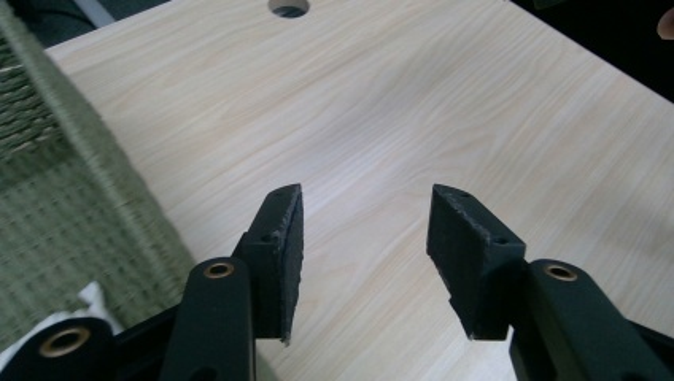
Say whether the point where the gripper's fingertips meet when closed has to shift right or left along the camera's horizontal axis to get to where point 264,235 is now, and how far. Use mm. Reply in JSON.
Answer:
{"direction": "left", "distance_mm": 25}

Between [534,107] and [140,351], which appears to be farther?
[534,107]

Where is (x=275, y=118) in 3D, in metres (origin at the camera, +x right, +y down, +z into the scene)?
(-0.059, -0.069, 0.330)

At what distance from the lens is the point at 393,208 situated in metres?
0.298

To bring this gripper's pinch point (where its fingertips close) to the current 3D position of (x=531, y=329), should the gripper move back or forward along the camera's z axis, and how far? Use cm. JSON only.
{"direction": "back", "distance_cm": 4.8}

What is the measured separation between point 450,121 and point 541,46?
0.613 feet

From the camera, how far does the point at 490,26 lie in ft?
1.410

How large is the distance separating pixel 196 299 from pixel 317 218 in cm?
22.7

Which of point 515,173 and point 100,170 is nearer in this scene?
point 100,170

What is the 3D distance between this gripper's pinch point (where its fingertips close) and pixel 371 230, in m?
0.175

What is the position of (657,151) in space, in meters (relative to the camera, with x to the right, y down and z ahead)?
(0.335, -0.041, 0.358)

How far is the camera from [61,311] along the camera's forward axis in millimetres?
231

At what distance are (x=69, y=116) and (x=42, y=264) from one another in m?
0.141

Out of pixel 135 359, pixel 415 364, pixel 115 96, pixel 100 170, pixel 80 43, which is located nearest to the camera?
pixel 135 359

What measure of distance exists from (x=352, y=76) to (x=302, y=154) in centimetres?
11.2

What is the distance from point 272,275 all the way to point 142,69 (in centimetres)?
35.3

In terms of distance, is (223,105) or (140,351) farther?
(223,105)

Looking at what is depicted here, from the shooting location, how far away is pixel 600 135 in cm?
36.2

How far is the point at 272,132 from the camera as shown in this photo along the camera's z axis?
322mm

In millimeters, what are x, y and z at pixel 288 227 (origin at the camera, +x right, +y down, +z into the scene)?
(-11, 9, 81)

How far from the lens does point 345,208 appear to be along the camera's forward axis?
11.55 inches

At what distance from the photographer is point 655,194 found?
1.091ft

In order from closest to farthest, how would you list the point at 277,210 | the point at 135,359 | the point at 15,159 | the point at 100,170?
the point at 135,359 < the point at 277,210 < the point at 100,170 < the point at 15,159

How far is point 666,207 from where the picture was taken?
327 millimetres

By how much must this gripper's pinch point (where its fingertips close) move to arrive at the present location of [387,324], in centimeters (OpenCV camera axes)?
(2.7, 9.1, 14.0)

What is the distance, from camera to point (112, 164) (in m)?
0.192

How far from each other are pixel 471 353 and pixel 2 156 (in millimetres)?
397
